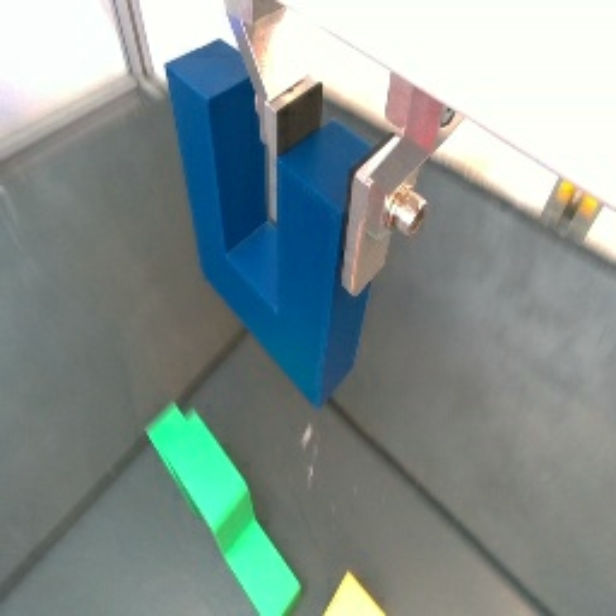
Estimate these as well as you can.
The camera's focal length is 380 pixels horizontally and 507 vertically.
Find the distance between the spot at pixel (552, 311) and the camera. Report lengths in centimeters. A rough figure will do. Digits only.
30

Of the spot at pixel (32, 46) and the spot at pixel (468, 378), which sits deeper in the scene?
spot at pixel (32, 46)

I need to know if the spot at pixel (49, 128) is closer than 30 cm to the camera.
no

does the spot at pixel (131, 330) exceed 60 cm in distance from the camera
no

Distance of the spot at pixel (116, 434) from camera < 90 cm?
yes

